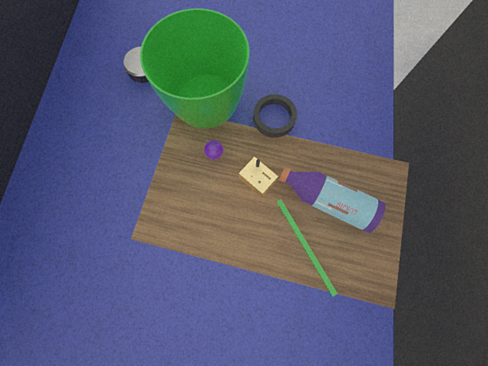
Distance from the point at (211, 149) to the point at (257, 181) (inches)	5 in
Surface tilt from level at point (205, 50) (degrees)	79°
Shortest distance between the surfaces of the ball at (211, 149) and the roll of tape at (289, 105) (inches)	4 in
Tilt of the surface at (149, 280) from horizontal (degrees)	0°
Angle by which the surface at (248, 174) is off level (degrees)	1°
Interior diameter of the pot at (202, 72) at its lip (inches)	8 in
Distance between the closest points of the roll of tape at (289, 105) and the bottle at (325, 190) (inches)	3 in
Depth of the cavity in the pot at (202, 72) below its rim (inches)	6 in
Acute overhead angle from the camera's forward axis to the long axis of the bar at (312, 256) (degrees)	29°
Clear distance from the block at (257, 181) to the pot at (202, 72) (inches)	4 in
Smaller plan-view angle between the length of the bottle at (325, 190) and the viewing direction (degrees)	64°
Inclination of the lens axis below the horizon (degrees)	74°
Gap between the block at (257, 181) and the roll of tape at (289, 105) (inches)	3 in
